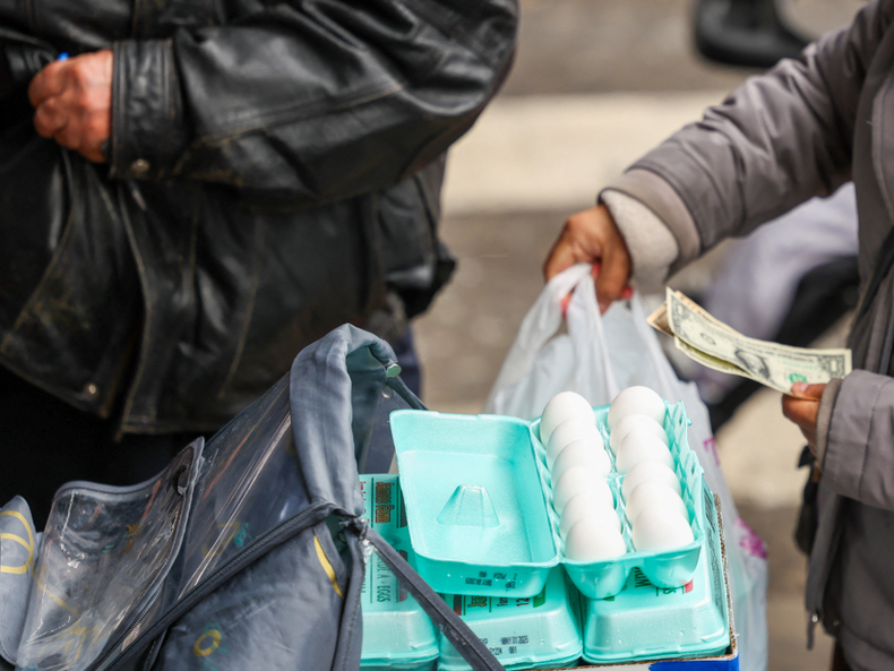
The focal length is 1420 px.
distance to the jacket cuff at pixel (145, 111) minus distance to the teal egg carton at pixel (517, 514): 0.28 metres
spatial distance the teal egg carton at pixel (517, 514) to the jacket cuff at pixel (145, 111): 0.58 metres
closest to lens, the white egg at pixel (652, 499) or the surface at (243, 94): The white egg at pixel (652, 499)
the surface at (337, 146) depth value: 1.47 metres
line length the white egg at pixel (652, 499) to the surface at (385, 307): 0.63 metres
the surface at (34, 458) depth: 1.56 metres
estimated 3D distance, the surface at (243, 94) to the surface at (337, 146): 0.11 metres
